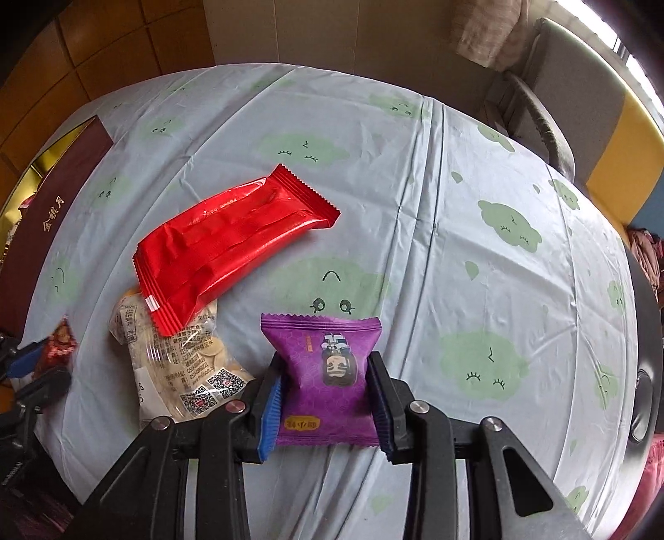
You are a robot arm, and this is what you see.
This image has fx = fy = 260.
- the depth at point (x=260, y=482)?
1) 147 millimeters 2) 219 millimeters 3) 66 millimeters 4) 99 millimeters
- 4)
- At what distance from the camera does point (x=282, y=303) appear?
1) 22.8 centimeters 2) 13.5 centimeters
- 2)
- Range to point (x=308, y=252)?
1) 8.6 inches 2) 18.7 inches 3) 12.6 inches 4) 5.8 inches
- 4)
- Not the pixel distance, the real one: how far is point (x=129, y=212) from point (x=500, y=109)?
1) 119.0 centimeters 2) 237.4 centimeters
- 1)
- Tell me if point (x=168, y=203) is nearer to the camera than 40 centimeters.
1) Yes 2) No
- 1)
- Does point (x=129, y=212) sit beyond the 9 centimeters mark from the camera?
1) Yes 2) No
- 1)
